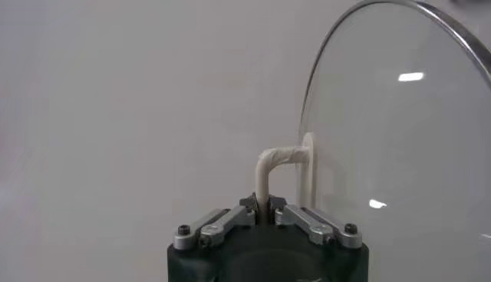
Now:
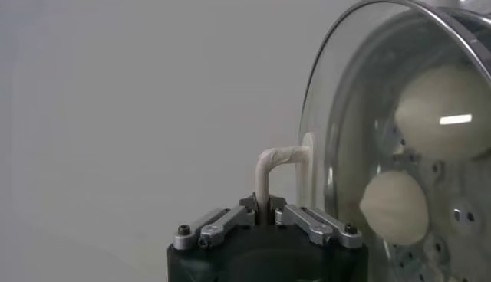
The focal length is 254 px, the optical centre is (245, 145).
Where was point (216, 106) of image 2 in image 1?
out of view
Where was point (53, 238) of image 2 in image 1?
[173, 68]
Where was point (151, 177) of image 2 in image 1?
[251, 12]
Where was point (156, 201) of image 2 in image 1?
[255, 34]
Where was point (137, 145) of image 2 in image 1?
out of view
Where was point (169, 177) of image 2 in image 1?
[267, 11]
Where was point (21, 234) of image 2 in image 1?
[151, 64]
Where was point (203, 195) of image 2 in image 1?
[299, 26]
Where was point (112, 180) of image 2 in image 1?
[218, 18]
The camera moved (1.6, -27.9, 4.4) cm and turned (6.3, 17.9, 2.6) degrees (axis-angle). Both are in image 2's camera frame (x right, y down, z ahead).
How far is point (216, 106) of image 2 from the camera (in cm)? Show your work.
Match in image 1: out of view, so can't triangulate
Depth ≈ 51.8 cm
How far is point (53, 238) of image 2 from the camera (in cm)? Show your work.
Match in image 1: (173, 68)
Lens distortion: small
Corrected for the turn = (173, 68) rotated by (-6.3, -17.9, -2.6) degrees = (76, 94)
Disparity in y = 94 − 238 = -144 px
Pixels from centre = 94 − 145 = -51 px
Depth = (focal length × move down − pixels from centre × move ahead) / disparity = (254 × (-27.9) − (-51) × 4.4) / (-144) = (-7086.6 − (-224.4)) / (-144) = -6862.2 / (-144) = 47.7 cm
